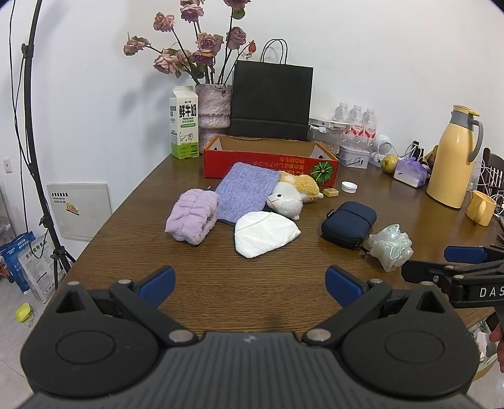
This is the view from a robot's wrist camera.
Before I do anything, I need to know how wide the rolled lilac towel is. 69 mm
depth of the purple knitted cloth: 409 mm
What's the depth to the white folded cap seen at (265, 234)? 336 mm
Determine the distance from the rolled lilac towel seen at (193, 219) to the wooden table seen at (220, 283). 97 mm
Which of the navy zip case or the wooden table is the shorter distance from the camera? The wooden table
